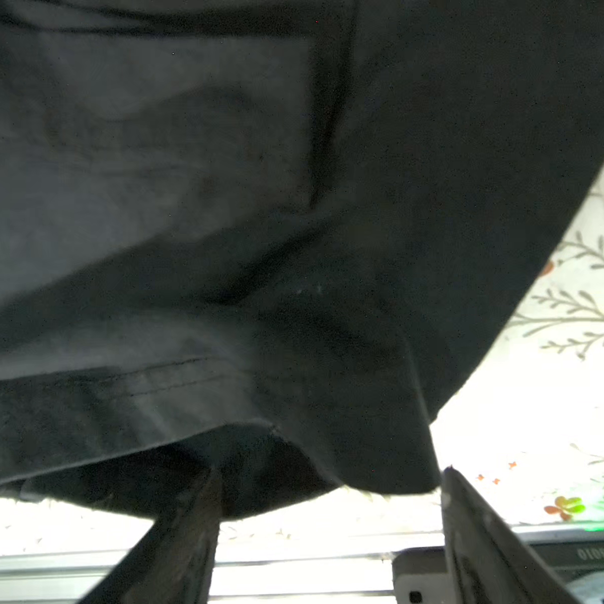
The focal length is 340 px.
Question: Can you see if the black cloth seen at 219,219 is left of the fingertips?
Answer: yes

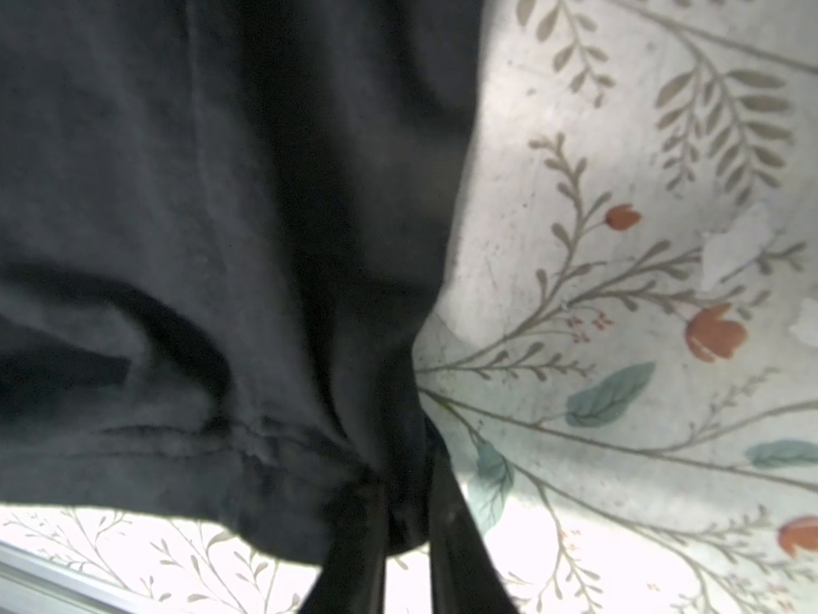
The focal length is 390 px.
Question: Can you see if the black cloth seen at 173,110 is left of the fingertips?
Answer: yes

